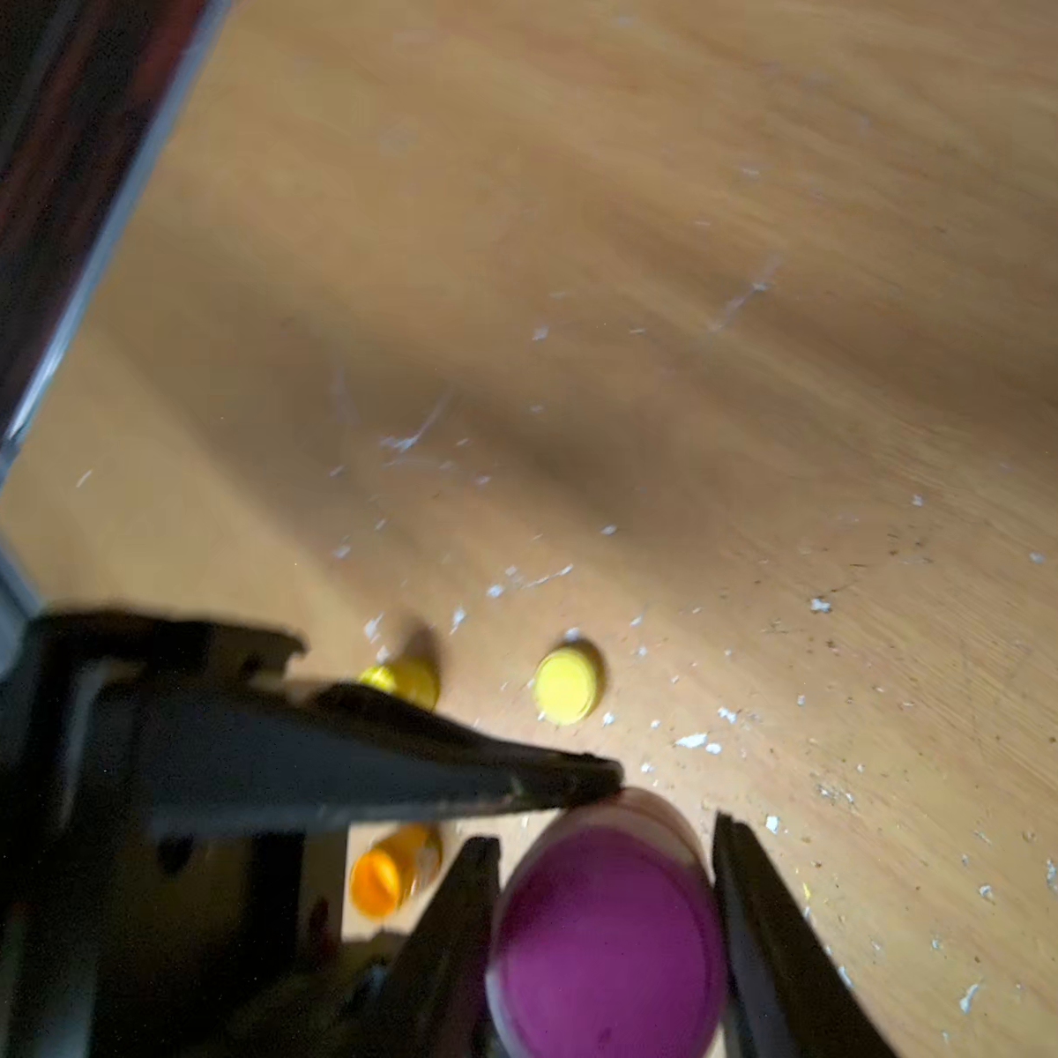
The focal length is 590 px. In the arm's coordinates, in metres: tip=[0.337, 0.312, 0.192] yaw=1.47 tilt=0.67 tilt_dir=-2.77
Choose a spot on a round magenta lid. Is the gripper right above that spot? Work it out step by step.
Round magenta lid: pixel (608, 934)
Going straight down, the gripper lands at: (590, 861)
Offset right in the picture ≈ 0.007 m
Offset up in the picture ≈ -0.002 m
Picture right, in the arm's axes = (cos(yaw), sin(yaw)) = (cos(1.47), sin(1.47)) = (0.101, 0.995)
Picture up, in the arm's axes = (-sin(yaw), cos(yaw)) = (-0.995, 0.101)
Move = offset right × picture right + offset up × picture up = 0.007 × (0.101, 0.995) + (-0.002) × (-0.995, 0.101) = (0.003, 0.007) m
New position = tip + move = (0.337, 0.312) + (0.003, 0.007) = (0.340, 0.319) m
Length of the move = √(0.003² + 0.007²) = 0.008 m
Lined up (within 0.02 m)? 0.008 < 0.02, so yes
